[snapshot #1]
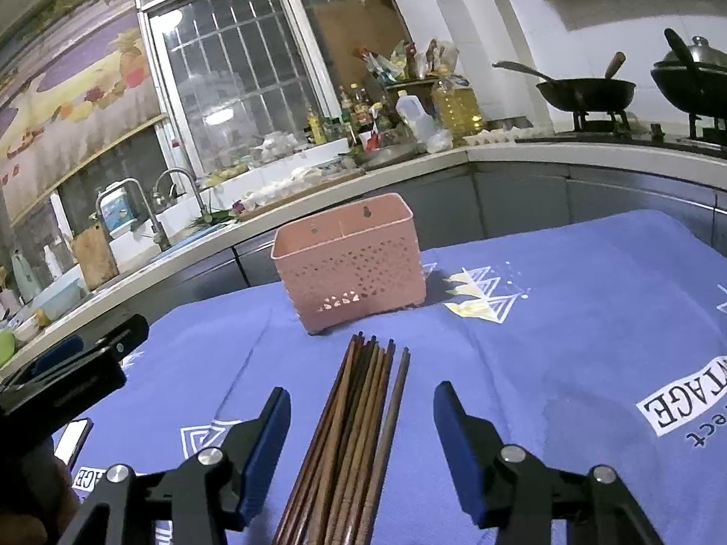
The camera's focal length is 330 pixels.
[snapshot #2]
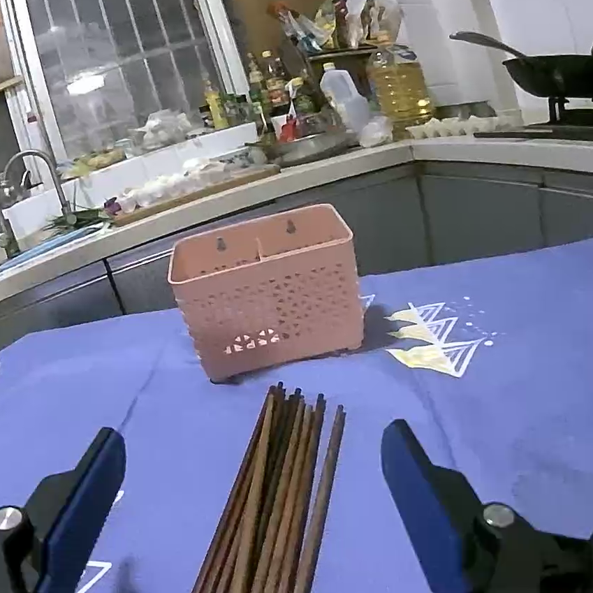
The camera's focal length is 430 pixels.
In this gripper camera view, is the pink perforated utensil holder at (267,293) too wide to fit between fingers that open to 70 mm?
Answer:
Yes.
